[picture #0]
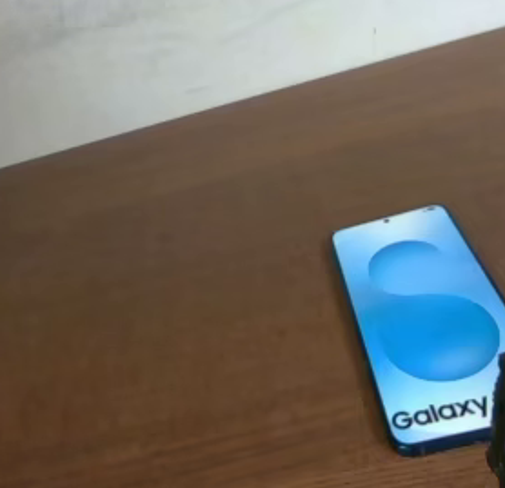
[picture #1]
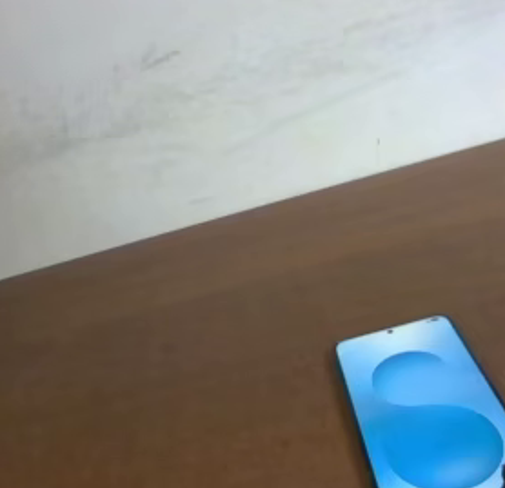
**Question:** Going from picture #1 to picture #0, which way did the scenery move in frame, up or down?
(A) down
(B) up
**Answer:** (B)

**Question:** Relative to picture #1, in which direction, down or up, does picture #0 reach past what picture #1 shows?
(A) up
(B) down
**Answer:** (B)

